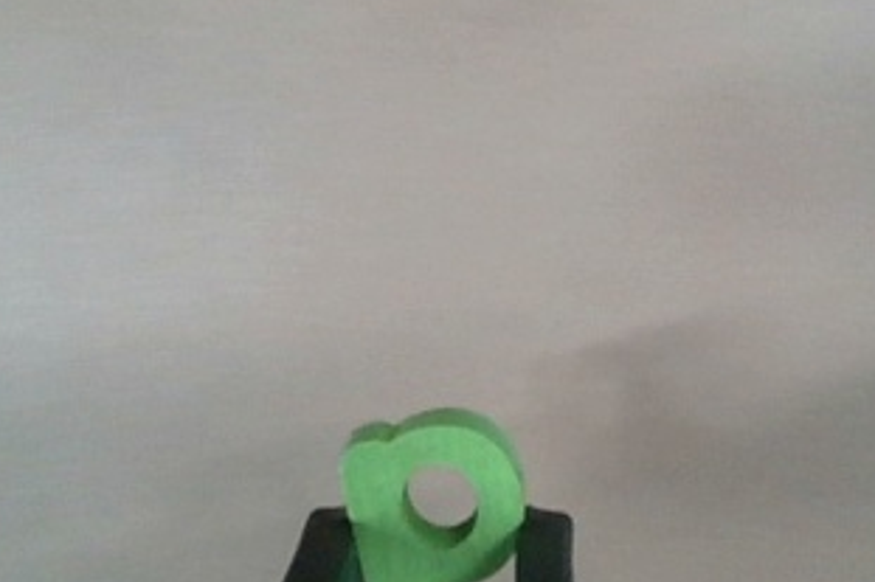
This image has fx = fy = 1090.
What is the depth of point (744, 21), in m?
0.208
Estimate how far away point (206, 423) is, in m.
0.220
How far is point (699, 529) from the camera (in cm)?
21.2
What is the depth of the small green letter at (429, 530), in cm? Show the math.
Physical size ≈ 2.4 cm
Edges: (358, 547), (523, 510)
Size in the image = √((523 − 358)² + (547 − 510)²) = 169 px
Depth = focal length × physical size / size in the image = 1090 × 2.4 / 169 = 15.5 cm
